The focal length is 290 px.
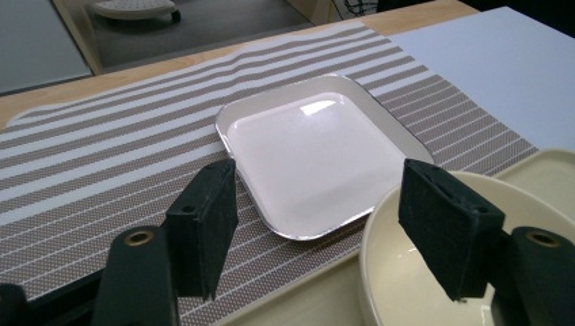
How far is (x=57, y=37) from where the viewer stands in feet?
3.397

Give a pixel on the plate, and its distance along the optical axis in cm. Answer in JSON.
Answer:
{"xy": [312, 152], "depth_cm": 25.8}

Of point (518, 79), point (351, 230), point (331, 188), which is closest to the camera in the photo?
point (351, 230)

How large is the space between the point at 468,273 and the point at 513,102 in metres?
0.338

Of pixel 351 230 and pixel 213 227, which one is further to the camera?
pixel 351 230

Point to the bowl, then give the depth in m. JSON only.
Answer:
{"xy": [399, 285], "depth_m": 0.187}

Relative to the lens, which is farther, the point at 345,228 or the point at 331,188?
the point at 331,188

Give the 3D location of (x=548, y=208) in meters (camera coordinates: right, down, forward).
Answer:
(0.138, 0.024, 0.153)

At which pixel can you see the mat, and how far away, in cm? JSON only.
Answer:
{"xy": [102, 163], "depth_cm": 24.2}

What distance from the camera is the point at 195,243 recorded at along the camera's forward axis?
2.71 inches

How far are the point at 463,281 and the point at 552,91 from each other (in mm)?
392

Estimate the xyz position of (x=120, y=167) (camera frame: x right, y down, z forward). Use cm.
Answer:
(-13.7, 0.5, 24.0)

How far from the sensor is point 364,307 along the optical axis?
133mm

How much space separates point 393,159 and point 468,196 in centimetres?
18.6

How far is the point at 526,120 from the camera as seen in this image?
302mm

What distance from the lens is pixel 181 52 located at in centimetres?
139.7

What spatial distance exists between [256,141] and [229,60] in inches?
5.58

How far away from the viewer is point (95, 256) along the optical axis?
19.3 centimetres

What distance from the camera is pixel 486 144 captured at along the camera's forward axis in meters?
0.277

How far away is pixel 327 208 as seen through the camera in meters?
0.221
